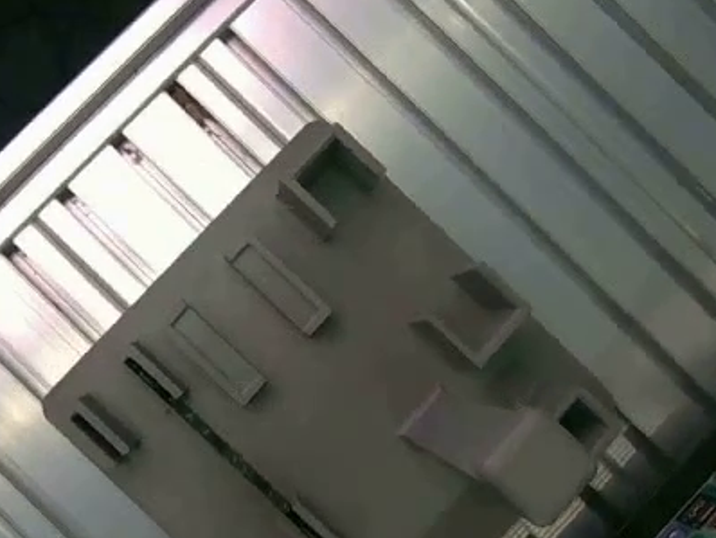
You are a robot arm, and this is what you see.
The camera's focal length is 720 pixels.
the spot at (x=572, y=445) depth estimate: 23 cm
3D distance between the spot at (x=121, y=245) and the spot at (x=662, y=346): 29 cm
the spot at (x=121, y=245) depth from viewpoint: 36 cm
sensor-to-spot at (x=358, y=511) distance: 36 cm
